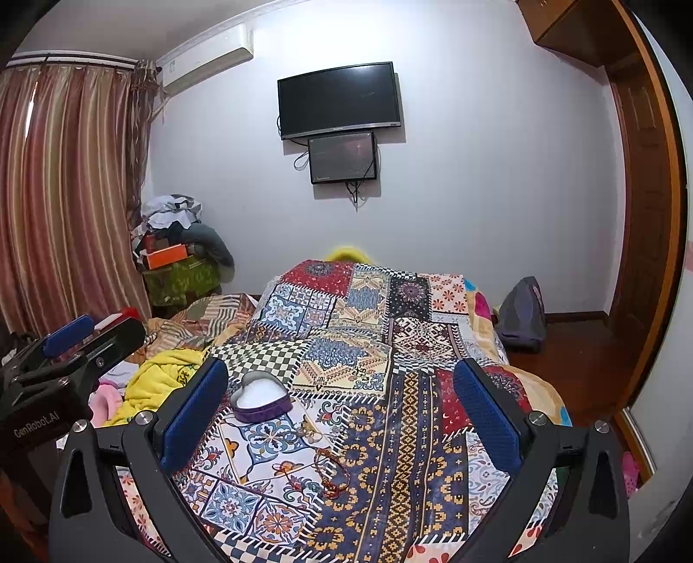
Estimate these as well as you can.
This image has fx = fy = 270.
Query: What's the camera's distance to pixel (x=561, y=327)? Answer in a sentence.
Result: Looking through the camera, pixel (x=561, y=327) is about 1.40 m away.
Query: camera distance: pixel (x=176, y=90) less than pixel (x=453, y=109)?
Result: no
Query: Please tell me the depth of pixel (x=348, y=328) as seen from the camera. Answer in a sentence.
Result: The z-distance from the camera to pixel (x=348, y=328) is 0.75 m.
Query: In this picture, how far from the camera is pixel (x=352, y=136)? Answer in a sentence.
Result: The z-distance from the camera to pixel (x=352, y=136) is 1.34 m.
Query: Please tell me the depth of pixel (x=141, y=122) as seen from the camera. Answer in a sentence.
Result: The camera sees pixel (x=141, y=122) at a depth of 1.47 m.
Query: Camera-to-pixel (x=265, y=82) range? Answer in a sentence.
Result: Pixel (x=265, y=82) lies at roughly 1.36 m from the camera.
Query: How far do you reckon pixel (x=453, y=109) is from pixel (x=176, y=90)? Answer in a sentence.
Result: Pixel (x=176, y=90) lies at a distance from pixel (x=453, y=109) of about 2.11 m.
